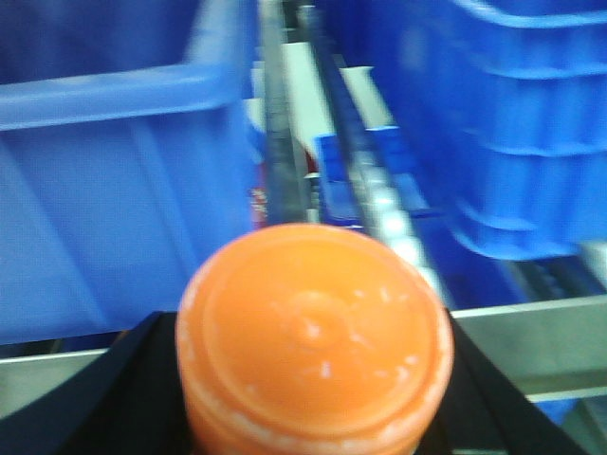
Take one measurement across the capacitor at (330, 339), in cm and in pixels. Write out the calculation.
True size ≈ 4.8 cm
Edge pixels: (175, 339), (451, 339)
Apparent size = 451 - 175 = 276 px
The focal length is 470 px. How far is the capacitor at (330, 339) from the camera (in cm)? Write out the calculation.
Depth = focal length * true size / apparent size = 470 * 4.8 / 276 = 8.2 cm
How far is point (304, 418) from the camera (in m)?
0.069
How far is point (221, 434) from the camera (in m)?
0.072
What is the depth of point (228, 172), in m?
0.246
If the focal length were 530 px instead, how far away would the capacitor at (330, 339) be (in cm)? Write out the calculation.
Depth = focal length * true size / apparent size = 530 * 4.8 / 276 = 9.2 cm
